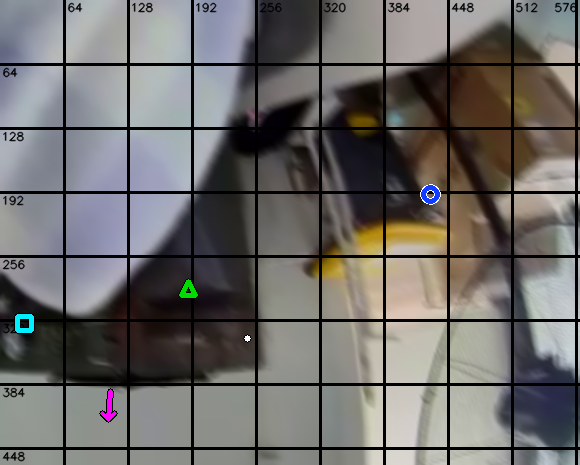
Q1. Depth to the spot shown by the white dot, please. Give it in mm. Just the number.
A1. 413

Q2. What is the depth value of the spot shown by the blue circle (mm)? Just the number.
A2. 1327

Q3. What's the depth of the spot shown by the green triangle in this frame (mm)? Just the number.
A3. 432

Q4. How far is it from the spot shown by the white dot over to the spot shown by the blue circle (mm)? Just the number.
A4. 1177

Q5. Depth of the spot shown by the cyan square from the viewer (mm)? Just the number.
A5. 388

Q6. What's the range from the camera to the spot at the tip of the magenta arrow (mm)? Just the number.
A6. 902

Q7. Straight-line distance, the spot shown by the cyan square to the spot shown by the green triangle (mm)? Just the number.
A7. 369

